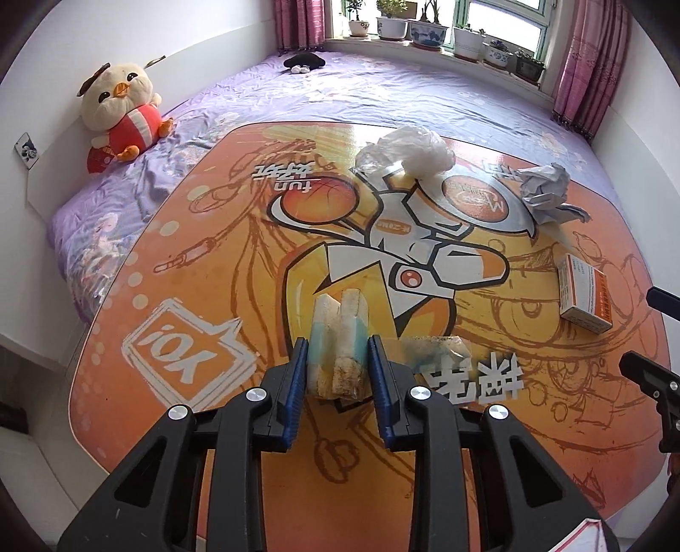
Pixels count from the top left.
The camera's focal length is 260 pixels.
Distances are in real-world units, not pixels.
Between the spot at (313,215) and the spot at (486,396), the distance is 6 in.
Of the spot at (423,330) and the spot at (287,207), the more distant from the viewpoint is the spot at (287,207).
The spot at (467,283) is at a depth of 6 in.
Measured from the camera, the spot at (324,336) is 4 in away.
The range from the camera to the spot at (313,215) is 7 in.
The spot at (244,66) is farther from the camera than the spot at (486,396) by 40 in.
